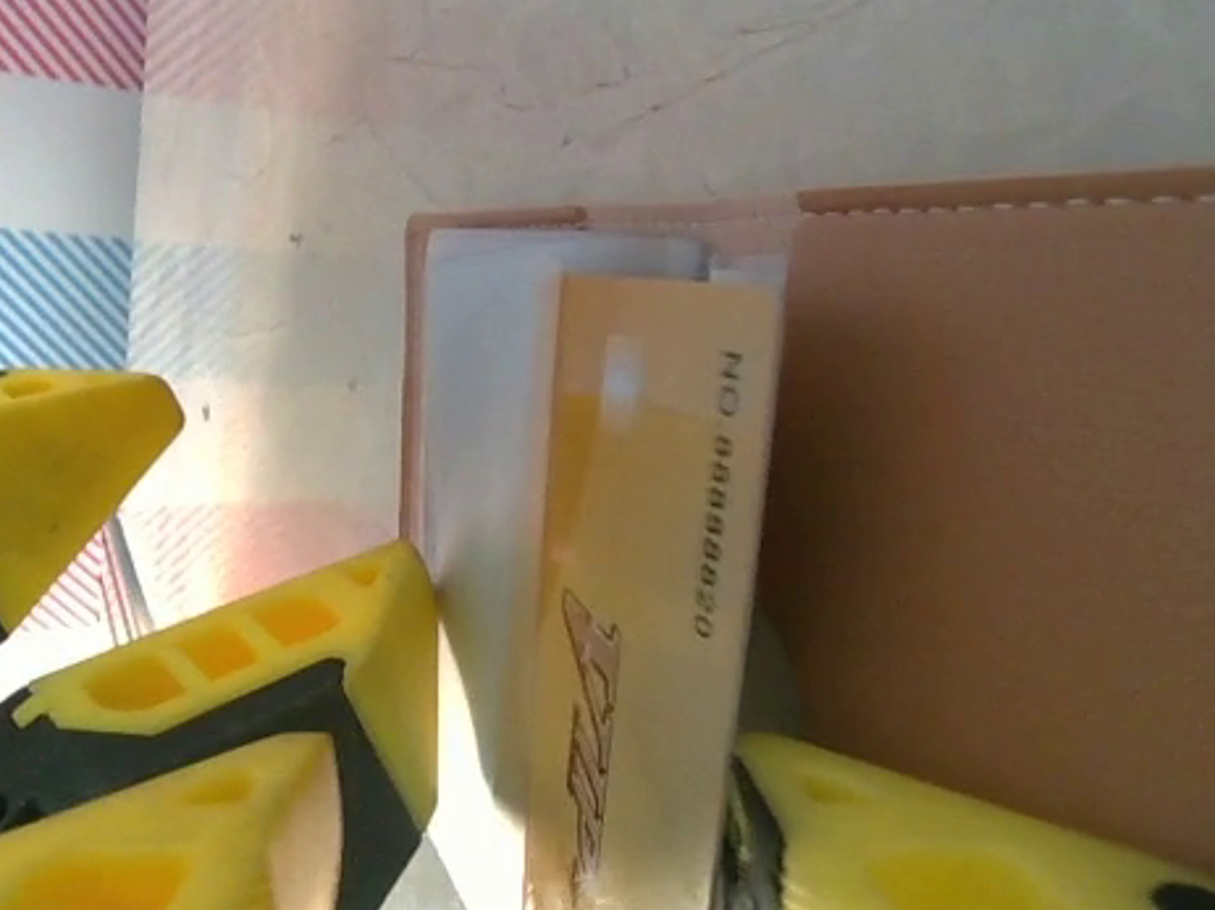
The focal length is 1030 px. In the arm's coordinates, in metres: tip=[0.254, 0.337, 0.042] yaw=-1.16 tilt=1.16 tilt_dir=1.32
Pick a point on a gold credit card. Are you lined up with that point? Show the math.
Gold credit card: at (665, 368)
Going straight down, the gripper lands at: (618, 775)
Error right in the image ≈ 0.015 m
Error up in the image ≈ 0.036 m
Image right, in the arm's axes = (cos(yaw), sin(yaw)) = (cos(-1.16), sin(-1.16)) = (0.399, -0.917)
Image up, in the arm's axes = (-sin(yaw), cos(yaw)) = (0.917, 0.399)
Move = error right × image right + error up × image up = 0.015 × (0.399, -0.917) + 0.036 × (0.917, 0.399) = (0.039, 0.001) m
Target = tip + move = (0.254, 0.337) + (0.039, 0.001) = (0.293, 0.338) m
Length of the move = √(0.039² + 0.001²) = 0.039 m
Lined up (within 0.02 m)? 0.039 ≥ 0.02, so no
